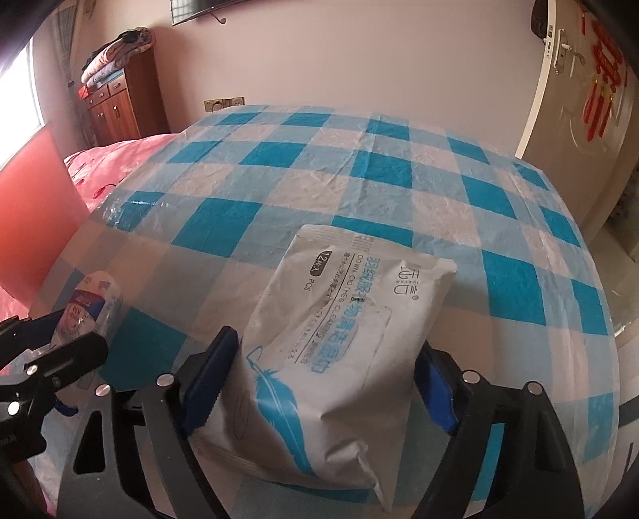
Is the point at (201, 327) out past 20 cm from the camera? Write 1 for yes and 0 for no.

0

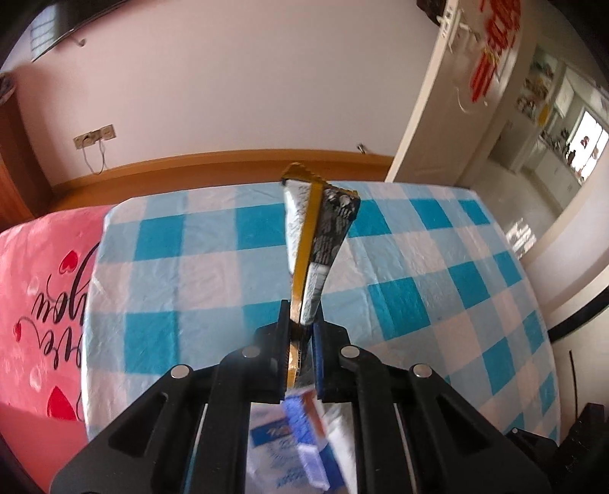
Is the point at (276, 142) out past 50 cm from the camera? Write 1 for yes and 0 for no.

1

